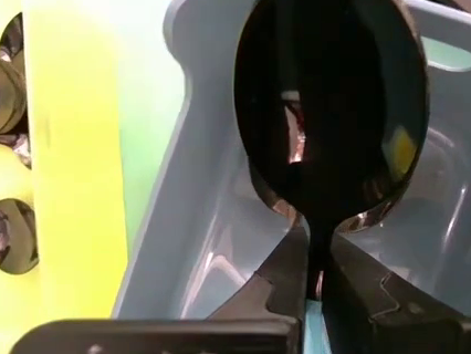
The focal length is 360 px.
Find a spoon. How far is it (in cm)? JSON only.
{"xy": [332, 110], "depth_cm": 8.8}
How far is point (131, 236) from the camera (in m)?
0.187
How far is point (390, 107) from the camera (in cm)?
8.6
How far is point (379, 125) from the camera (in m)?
0.088
